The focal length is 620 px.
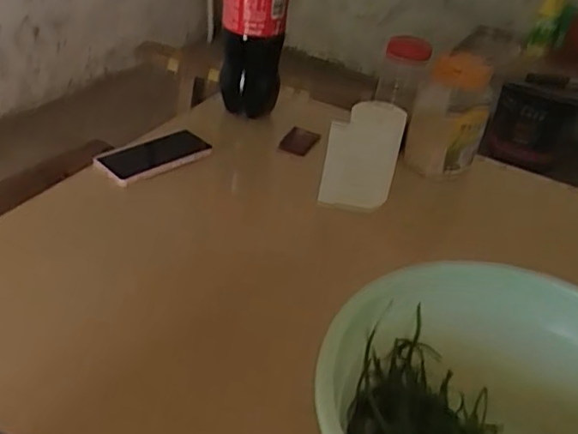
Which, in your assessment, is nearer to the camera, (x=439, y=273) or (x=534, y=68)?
(x=439, y=273)

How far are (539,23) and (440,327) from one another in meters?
2.273

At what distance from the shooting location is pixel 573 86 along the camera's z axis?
2.273 meters

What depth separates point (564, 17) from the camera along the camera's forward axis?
2.432 metres

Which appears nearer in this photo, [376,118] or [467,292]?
[467,292]

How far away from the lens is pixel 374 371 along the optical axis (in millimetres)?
575

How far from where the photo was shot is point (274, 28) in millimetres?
917

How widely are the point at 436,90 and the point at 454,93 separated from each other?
2.8 cm

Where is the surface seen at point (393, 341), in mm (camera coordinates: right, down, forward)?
(100, 119, 590)

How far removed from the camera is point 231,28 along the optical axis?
92.2 cm

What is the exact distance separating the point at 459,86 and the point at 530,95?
4.059 feet

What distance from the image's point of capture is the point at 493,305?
58.4cm

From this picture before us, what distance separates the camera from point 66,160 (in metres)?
1.307

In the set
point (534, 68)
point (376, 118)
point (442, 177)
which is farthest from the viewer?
point (534, 68)

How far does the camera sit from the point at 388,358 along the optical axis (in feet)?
1.952

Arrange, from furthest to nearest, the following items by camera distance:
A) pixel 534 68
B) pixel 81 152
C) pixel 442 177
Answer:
pixel 534 68
pixel 81 152
pixel 442 177

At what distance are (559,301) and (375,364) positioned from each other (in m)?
0.179

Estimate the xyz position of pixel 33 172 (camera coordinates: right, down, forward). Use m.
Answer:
(-0.542, -0.094, 1.311)

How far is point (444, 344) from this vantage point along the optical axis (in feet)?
2.024

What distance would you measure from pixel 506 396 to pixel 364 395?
16.5 cm

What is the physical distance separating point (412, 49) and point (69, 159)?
75.2 centimetres

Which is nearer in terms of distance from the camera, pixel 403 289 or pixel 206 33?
pixel 403 289

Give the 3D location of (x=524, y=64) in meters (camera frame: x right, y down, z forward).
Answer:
(0.843, -0.545, 2.209)
